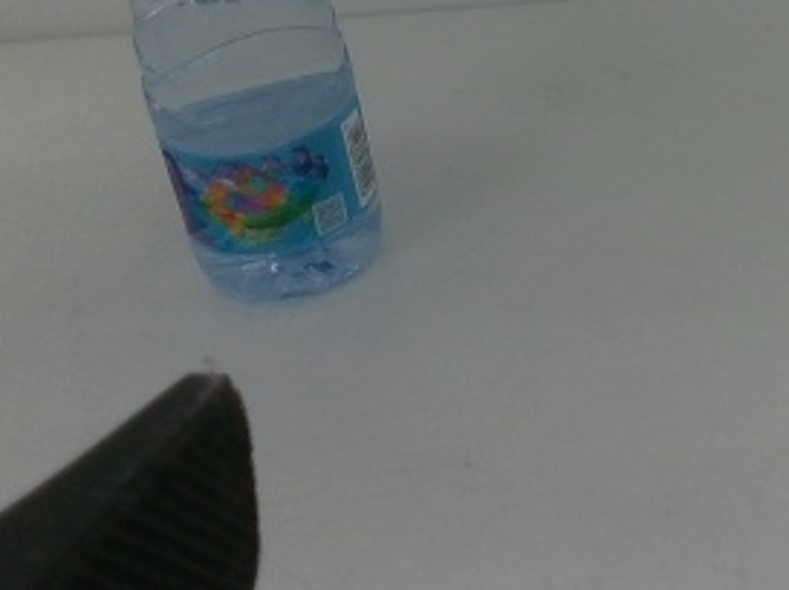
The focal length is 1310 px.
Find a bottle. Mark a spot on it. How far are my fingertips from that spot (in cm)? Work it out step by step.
Where the fingertips would meet: pixel (653, 470), depth ≈ 11.9 cm
Bottle: pixel (244, 53), depth ≈ 41.0 cm
Forward = object depth − fingertip depth = 41.0 − 11.9 = 29.1 cm
Right of the fingertips ≈ -11.2 cm
Down from the fingertips ≈ -5.3 cm
Straight-line distance = √(forward² + right² + down²) = √(29.1² + (-11.2)² + (-5.3)²) = 31.6 cm
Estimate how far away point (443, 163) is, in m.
0.521
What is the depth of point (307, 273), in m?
0.443
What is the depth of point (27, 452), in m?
0.392
